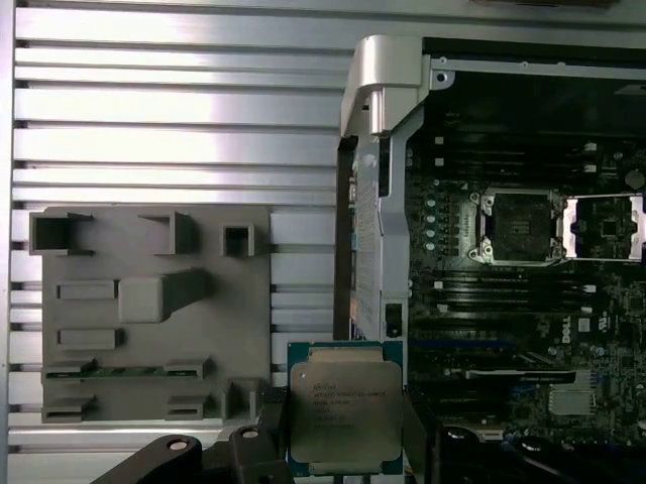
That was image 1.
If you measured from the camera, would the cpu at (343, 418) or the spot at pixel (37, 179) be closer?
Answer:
The cpu at (343, 418).
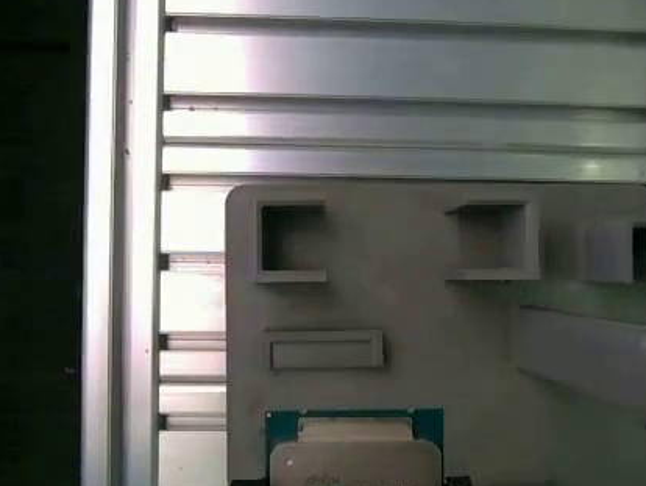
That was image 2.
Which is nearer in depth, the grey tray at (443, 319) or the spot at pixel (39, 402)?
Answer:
The grey tray at (443, 319).
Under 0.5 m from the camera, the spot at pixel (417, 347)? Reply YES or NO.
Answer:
YES.
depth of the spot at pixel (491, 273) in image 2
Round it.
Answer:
0.27 m.
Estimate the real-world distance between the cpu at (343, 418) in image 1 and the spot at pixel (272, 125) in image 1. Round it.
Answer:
0.32 m.
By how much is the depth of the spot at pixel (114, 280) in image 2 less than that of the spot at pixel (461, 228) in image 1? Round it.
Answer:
0.08 m.
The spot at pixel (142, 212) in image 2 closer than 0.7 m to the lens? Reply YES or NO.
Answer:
YES.
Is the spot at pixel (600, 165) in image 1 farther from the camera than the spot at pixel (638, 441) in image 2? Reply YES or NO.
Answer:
YES.
